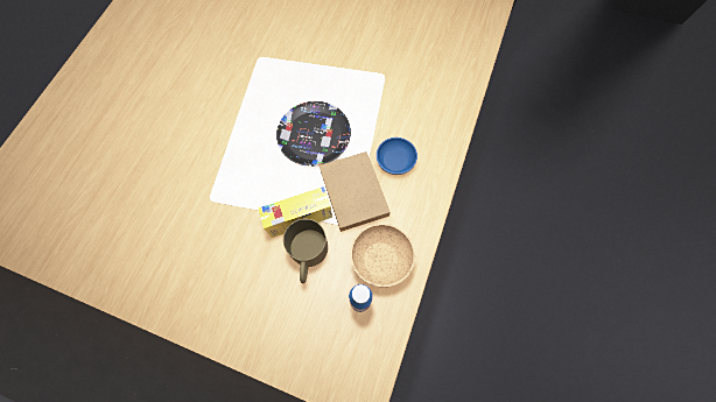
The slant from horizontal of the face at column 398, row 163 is 2 deg.
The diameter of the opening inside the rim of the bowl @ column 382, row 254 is 12cm.
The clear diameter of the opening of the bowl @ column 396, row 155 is 9cm.
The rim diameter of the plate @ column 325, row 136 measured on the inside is 17cm.
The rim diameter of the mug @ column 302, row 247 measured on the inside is 8cm.
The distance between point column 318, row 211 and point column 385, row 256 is 17cm.
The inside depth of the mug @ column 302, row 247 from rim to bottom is 7cm.
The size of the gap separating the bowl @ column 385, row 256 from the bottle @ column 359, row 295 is 1cm.
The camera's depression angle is 69 deg.
